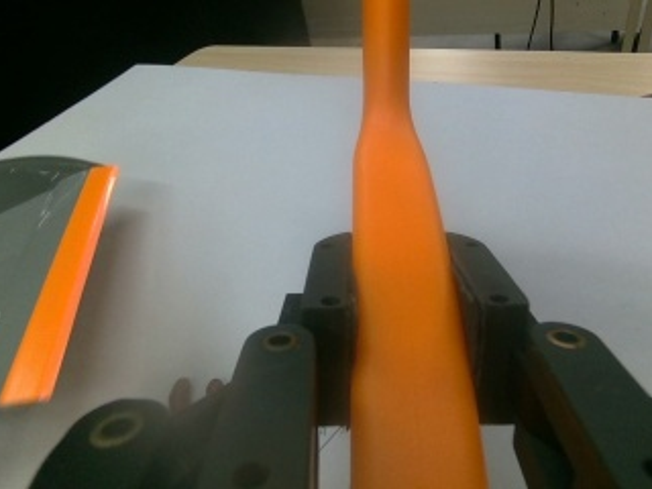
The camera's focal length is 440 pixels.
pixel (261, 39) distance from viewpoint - 118.2 cm
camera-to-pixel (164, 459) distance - 5.8 cm
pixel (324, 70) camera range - 44.5 cm
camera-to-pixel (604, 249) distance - 18.6 cm
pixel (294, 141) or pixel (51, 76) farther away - Pixel (51, 76)
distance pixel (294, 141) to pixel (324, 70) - 16.0 cm
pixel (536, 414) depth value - 6.6 cm
